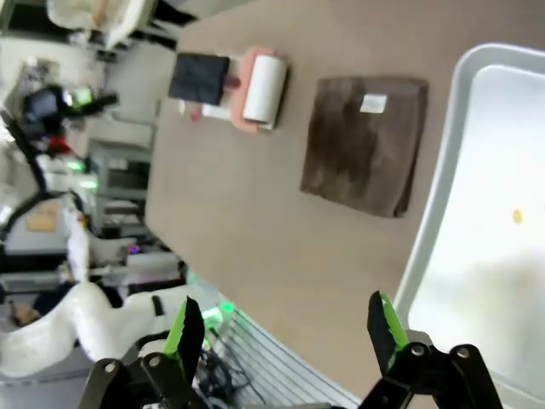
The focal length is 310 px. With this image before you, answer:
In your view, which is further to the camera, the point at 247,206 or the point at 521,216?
the point at 247,206

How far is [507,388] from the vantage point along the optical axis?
224mm

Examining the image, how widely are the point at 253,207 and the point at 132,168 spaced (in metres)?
1.967

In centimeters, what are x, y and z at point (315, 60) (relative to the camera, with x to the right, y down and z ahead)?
(6.5, -22.5, 43.0)

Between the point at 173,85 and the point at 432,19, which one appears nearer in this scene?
the point at 432,19

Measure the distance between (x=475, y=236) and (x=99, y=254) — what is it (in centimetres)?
236.1

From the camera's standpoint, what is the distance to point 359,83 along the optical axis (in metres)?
0.366

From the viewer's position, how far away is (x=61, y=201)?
7.789 feet

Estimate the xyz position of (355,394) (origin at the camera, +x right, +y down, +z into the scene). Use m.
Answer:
(0.116, 0.258, 0.371)

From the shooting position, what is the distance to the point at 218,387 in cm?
82.5

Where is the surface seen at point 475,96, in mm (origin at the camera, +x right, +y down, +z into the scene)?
(218, -122, 268)

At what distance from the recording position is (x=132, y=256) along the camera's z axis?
7.089 feet

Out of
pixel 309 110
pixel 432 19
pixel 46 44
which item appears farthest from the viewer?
pixel 46 44

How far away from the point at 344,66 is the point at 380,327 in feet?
1.248

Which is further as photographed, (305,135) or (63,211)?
(63,211)

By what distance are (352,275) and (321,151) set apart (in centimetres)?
16.9

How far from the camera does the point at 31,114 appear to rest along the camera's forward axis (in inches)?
14.89

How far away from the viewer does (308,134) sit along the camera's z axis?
42.5cm

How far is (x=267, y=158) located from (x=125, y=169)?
77.33 inches

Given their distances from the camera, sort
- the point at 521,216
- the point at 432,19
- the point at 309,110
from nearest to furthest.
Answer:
1. the point at 521,216
2. the point at 432,19
3. the point at 309,110

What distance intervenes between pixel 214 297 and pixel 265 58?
2.066ft

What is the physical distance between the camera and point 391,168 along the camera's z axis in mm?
336

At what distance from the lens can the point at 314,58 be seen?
0.432 metres
